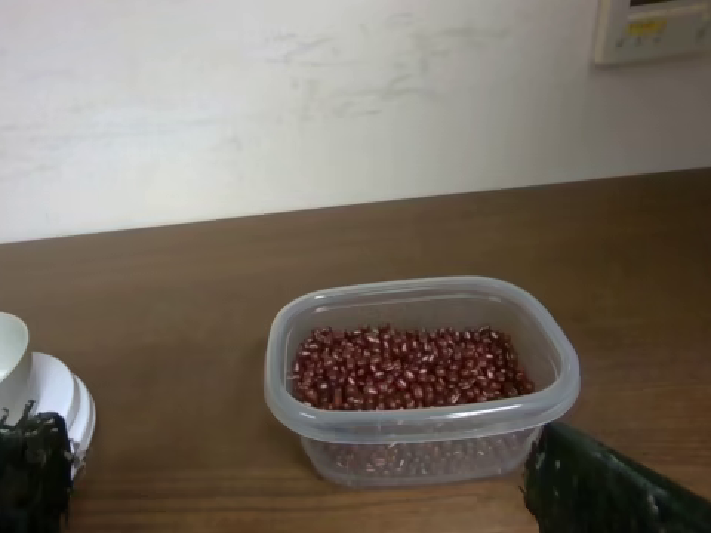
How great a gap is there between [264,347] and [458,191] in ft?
1.186

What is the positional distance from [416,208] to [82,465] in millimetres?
451

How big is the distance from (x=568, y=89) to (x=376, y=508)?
52.6cm

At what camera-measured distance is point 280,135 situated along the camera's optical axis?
57.5cm

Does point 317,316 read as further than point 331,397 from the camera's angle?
Yes

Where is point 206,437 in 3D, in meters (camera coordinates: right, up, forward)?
(-0.098, -0.113, 0.309)

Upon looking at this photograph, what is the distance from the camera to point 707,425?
305mm

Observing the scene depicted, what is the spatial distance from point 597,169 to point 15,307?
2.302 feet

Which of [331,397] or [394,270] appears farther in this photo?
[394,270]

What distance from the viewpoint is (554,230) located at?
533 mm

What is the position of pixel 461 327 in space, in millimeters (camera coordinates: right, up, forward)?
(68, -40, 321)

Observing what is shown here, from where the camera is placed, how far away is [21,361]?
0.253 m

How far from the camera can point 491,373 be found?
28.8 centimetres

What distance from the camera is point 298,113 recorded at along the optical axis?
565 millimetres

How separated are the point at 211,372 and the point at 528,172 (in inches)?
18.57

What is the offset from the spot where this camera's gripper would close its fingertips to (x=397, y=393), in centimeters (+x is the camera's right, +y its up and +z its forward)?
(3.3, -3.5, 17.4)

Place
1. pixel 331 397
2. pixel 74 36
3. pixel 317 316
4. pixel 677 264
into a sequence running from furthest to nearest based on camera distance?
pixel 74 36 → pixel 677 264 → pixel 317 316 → pixel 331 397

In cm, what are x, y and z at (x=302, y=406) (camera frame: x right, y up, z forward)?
(-2.6, -6.8, 23.1)

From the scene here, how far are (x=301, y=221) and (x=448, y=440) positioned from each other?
0.409 m

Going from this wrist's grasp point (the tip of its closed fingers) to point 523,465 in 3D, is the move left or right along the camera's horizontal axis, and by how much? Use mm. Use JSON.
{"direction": "right", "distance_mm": 104}

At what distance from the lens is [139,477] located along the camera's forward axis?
28.4 cm

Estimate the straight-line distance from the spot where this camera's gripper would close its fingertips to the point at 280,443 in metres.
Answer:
0.227

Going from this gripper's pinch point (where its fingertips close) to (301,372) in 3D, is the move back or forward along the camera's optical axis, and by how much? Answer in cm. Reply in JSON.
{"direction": "forward", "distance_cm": 19.0}

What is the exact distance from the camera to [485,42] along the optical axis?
552 mm

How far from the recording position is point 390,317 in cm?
32.1

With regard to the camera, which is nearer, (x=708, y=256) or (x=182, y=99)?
(x=708, y=256)

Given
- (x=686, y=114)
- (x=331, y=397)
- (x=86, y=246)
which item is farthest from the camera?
(x=686, y=114)
